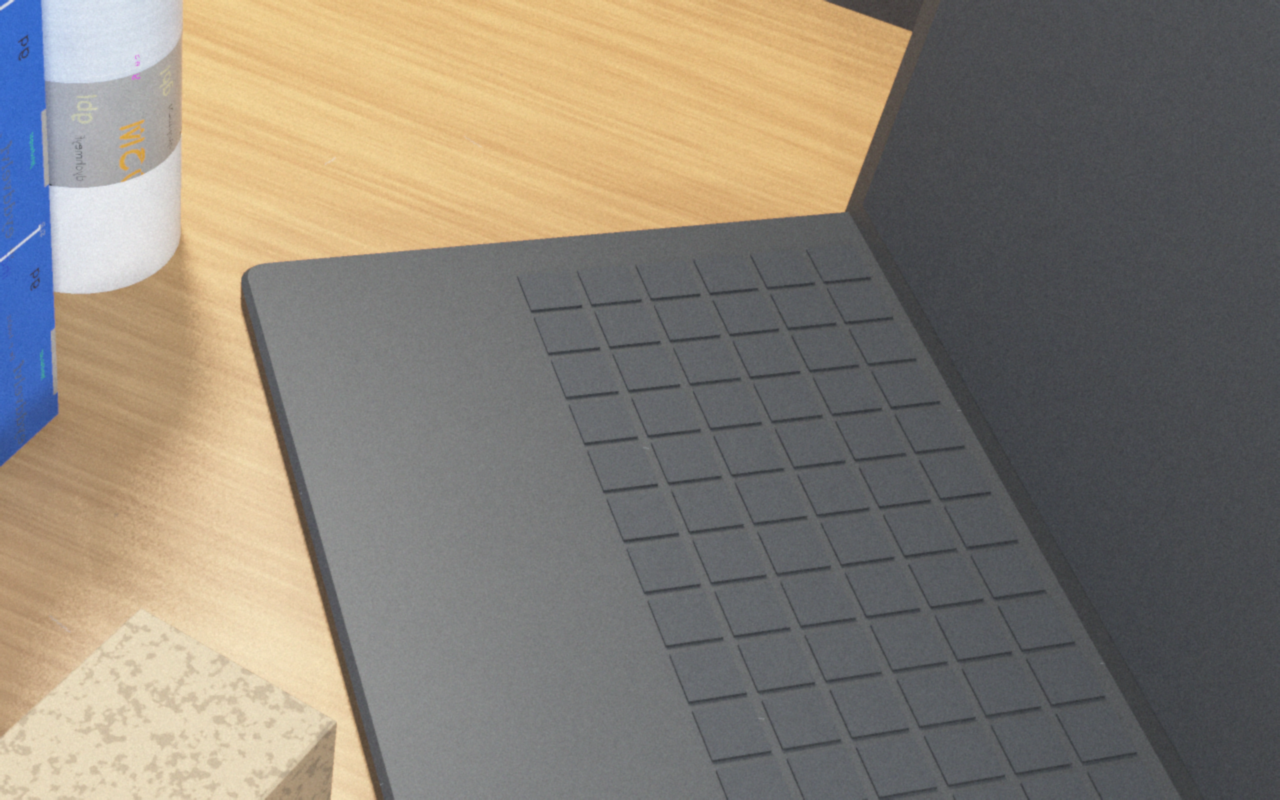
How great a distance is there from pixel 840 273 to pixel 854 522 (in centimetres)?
10.9

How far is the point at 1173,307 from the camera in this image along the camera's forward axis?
585 mm

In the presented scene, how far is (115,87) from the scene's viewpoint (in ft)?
2.10

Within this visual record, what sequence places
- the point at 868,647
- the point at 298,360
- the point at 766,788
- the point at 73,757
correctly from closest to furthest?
1. the point at 73,757
2. the point at 766,788
3. the point at 868,647
4. the point at 298,360

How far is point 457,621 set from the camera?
0.60 meters

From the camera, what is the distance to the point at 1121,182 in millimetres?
605

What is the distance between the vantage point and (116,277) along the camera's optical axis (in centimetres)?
68.7

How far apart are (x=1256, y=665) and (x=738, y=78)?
33.3 centimetres

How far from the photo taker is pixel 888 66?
0.83 meters

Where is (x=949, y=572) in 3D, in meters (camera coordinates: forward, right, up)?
(0.635, 0.085, -0.047)

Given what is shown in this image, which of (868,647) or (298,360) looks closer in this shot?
(868,647)

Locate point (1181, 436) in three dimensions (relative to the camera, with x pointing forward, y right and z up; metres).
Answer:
(0.584, 0.137, -0.009)

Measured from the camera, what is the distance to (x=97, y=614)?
1.964 ft

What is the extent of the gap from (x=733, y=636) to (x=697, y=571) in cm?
2.4

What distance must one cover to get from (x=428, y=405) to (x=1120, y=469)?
19.3 cm

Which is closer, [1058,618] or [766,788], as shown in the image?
[766,788]

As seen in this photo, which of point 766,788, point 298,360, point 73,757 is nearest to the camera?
point 73,757

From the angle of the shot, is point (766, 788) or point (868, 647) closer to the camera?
point (766, 788)

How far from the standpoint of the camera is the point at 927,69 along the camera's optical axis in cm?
69.8

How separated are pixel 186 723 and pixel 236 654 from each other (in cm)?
10.3

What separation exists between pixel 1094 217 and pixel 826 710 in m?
0.15

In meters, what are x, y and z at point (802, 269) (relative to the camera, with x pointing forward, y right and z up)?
(0.722, 0.051, 0.041)

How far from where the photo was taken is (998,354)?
26.16 inches
